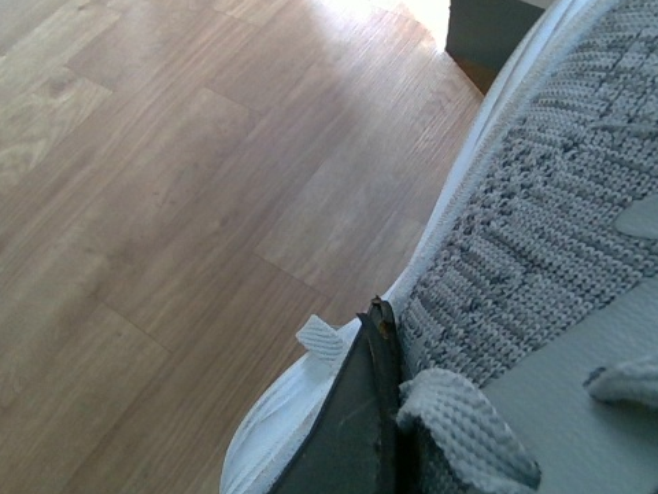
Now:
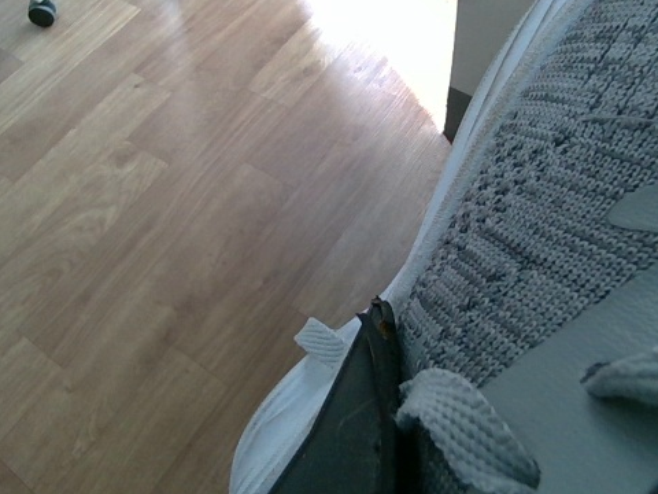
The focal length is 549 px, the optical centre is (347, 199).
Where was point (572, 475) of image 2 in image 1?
on the gripper
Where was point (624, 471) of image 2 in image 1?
on the gripper
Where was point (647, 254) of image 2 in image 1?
on the gripper
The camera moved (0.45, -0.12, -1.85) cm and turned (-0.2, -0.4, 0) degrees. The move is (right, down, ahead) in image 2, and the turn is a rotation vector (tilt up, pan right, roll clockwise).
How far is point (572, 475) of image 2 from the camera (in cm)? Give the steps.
Match in image 1: it moves with the camera, so can't triangulate
Estimated depth ≈ 6.2 cm
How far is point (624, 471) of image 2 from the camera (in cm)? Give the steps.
Match in image 1: it moves with the camera, so can't triangulate
Estimated depth ≈ 6.1 cm
